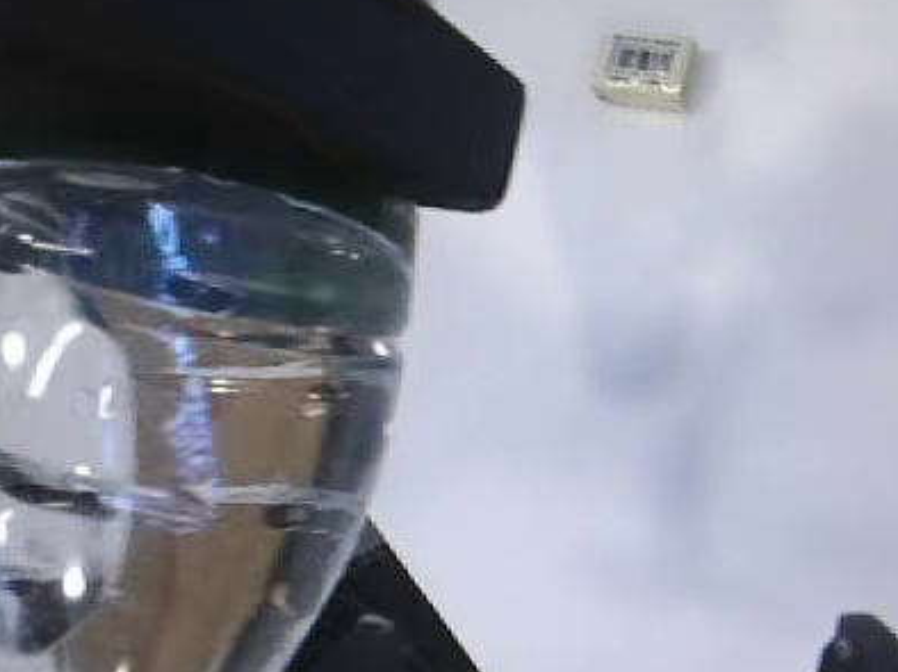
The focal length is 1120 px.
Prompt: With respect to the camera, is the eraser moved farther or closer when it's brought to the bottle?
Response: Closer

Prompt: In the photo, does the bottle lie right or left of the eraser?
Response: Left

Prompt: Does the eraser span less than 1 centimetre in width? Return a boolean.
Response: False

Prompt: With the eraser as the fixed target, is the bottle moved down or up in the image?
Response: Up

